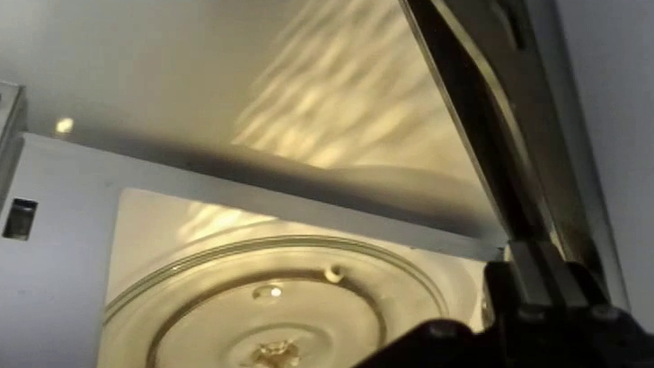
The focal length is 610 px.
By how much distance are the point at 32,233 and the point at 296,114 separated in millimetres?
159

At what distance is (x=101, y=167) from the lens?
358 millimetres

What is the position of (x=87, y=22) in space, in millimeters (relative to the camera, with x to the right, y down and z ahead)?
(-120, -82, 337)

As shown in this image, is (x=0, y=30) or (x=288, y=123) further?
(x=288, y=123)

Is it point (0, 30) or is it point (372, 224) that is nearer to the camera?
point (0, 30)

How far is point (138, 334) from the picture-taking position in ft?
1.398

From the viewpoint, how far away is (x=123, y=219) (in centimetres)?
36.3

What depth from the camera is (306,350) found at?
466mm

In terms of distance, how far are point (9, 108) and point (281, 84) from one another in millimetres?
138

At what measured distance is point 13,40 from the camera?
1.111 ft

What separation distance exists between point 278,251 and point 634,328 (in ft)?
1.000

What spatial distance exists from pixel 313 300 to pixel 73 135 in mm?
183

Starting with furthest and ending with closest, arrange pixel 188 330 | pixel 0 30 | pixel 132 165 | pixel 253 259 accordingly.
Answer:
pixel 188 330
pixel 253 259
pixel 132 165
pixel 0 30

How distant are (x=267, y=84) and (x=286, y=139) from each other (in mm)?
41

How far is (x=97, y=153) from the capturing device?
1.204 ft

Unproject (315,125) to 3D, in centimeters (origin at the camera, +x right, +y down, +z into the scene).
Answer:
(-0.6, -3.7, 39.7)

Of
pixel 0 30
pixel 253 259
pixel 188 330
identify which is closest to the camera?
pixel 0 30

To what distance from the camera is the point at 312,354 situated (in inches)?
18.52

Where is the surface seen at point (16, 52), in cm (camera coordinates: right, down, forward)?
(-15.6, -6.7, 34.3)

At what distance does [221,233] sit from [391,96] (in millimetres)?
136

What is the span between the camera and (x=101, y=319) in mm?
280

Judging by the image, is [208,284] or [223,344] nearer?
[208,284]

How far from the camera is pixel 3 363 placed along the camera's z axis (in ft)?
0.808
